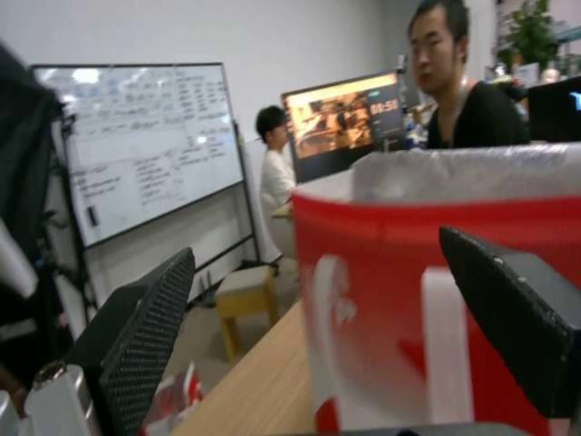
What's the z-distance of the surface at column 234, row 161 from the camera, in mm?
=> 2949 millimeters
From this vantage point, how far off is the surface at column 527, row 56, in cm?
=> 408 centimeters
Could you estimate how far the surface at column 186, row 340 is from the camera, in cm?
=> 239 centimeters
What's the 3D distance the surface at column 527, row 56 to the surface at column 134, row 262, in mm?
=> 5288 millimeters
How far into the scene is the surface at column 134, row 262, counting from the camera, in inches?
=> 93 inches
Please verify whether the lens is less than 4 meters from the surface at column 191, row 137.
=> Yep
